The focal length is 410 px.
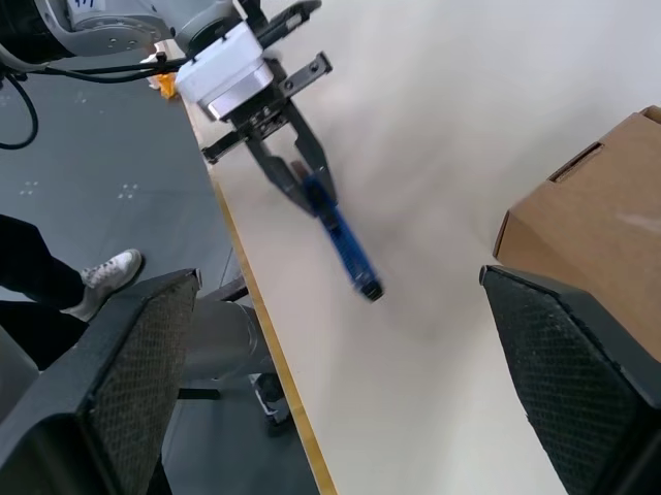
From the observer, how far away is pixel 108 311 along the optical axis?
0.226ft

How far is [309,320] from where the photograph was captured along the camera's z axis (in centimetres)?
25.6

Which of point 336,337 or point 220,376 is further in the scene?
point 220,376

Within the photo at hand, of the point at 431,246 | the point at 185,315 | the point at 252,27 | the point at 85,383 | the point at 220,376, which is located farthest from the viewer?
the point at 220,376

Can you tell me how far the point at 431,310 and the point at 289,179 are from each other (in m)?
0.123

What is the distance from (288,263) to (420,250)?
0.087 meters

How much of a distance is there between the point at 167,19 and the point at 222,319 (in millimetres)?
309

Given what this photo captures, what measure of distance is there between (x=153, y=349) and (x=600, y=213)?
19.6 cm

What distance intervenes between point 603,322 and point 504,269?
29 millimetres

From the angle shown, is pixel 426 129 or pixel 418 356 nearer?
pixel 418 356

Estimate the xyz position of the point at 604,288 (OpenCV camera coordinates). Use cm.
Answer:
(12.0, 1.8, 17.4)

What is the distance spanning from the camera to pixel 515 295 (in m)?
0.085

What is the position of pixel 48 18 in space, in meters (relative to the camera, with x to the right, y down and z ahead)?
(-0.178, -0.147, 0.259)

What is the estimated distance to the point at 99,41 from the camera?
0.272 meters

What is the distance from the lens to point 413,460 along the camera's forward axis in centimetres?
21.0

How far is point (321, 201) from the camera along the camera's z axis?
0.921 ft

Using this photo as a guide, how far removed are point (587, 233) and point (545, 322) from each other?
0.449 feet

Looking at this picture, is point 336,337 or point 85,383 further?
point 336,337

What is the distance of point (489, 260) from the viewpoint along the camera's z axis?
24.6 cm

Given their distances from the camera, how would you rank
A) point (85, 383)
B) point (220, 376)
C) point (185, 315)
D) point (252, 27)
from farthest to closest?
point (220, 376) > point (252, 27) > point (185, 315) > point (85, 383)

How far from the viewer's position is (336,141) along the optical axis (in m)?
0.314

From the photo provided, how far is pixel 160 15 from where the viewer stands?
0.249m

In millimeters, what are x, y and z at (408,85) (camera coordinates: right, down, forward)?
(66, -130, 326)
